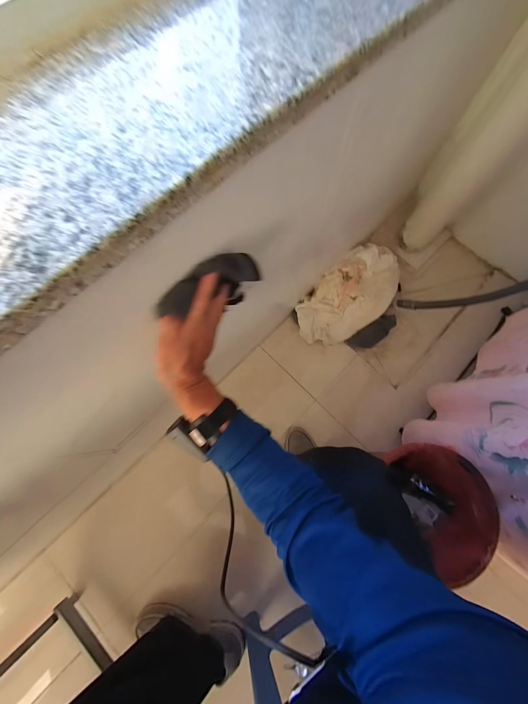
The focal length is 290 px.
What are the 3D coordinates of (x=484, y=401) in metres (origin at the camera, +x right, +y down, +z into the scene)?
(0.493, 0.111, 0.644)

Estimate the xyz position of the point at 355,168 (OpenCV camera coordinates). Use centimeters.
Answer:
(26.2, -52.8, 82.9)

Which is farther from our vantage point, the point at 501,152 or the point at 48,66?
the point at 501,152

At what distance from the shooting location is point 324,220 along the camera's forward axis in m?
0.901

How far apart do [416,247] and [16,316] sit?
1108mm

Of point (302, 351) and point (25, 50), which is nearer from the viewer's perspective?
point (25, 50)

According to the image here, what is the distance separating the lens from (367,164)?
818 millimetres

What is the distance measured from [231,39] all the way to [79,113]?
5.55 inches

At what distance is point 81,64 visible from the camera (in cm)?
23.1

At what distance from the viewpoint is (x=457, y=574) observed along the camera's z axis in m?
0.563

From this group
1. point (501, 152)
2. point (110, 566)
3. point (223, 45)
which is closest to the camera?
point (223, 45)

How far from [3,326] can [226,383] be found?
719 mm

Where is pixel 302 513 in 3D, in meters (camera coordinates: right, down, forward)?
(0.042, 0.176, 0.315)

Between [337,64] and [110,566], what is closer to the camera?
[337,64]

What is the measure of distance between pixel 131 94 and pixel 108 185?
0.085 m

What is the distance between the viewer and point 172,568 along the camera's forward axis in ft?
2.605

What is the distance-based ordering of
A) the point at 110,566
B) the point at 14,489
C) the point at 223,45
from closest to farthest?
1. the point at 223,45
2. the point at 14,489
3. the point at 110,566

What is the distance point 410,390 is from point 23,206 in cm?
93.4

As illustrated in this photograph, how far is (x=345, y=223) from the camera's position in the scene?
35.95 inches

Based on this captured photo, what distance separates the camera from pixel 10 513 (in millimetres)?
650

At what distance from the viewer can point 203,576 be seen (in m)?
0.797

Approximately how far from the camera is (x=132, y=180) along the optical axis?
20.8 cm

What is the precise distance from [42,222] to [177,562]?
0.907 m
